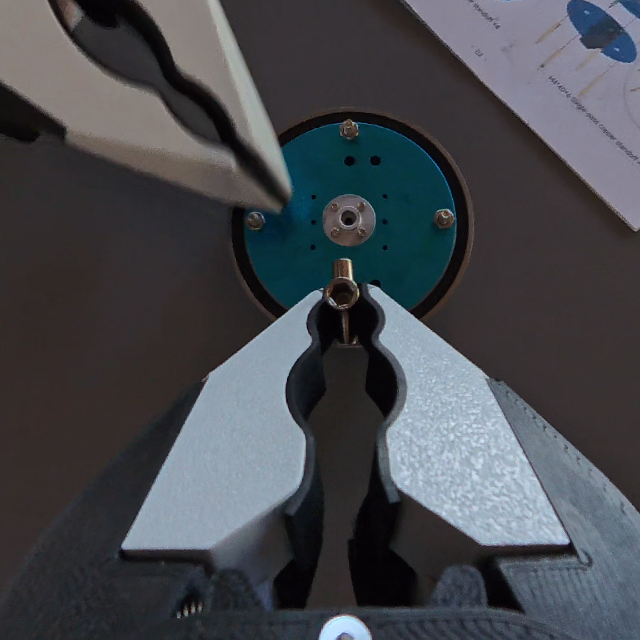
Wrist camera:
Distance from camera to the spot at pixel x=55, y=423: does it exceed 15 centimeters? yes
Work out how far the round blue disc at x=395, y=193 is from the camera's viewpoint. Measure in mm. about 169 millimeters
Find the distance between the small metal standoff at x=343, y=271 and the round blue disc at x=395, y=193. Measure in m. about 0.051 meters
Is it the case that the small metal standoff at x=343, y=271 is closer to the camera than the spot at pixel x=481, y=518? no
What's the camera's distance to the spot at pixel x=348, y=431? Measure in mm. about 185 millimeters
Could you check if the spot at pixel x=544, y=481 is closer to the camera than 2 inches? no
